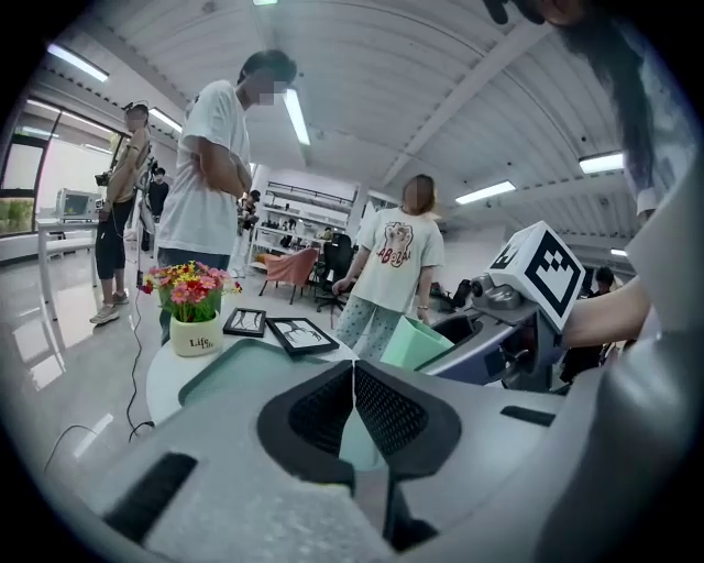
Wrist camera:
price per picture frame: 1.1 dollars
What's the depth to the grey-green tray located at (238, 368), in mm? No need to be exact.
277
the depth at the cup located at (417, 343), in mm? No need to be exact.
121
For this image, is the camera closer to pixel (494, 185) or not, when compared with pixel (261, 247)? True or false?
True
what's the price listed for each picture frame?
1.1 dollars
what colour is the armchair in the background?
the armchair is a pinkish-orange colour.
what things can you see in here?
i can see a pot of flowers, two framed pictures, a tray, a green container, chairs, shelves, ceiling lights, a few people and some gripper parts with a black and white marker.
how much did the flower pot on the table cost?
i can't tell what the flower pot cost from a photo.
